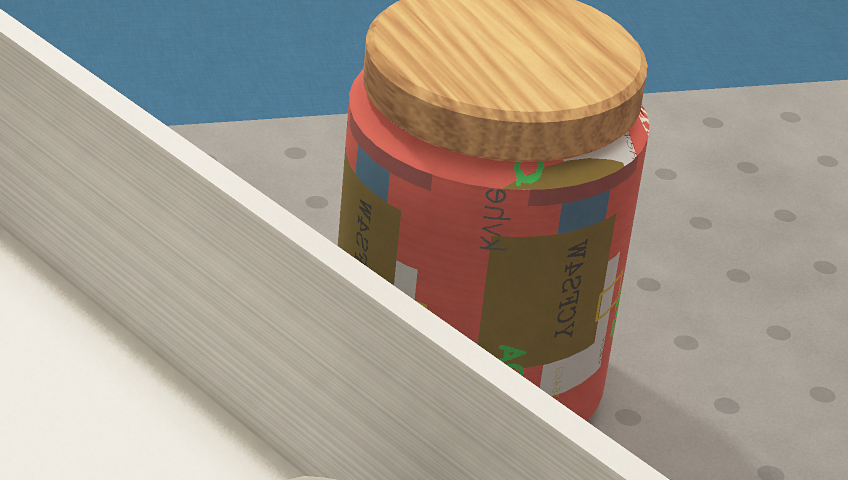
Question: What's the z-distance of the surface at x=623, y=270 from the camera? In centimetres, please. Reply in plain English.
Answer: I'd say 55.3 centimetres.

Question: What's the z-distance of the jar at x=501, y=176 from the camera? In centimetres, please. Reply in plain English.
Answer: I'd say 50.5 centimetres.

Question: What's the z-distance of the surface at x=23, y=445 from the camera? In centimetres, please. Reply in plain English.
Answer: I'd say 54.4 centimetres.

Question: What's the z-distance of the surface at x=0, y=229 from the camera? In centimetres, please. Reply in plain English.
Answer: I'd say 63.0 centimetres.

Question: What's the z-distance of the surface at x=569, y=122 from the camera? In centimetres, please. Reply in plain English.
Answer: I'd say 50.1 centimetres.

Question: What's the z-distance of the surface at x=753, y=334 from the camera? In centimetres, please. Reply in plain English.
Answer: I'd say 62.4 centimetres.

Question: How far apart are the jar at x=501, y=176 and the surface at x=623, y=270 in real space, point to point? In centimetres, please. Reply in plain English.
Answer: I get 6.5 centimetres.

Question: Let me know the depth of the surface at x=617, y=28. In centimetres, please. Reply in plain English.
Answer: The depth is 54.1 centimetres.

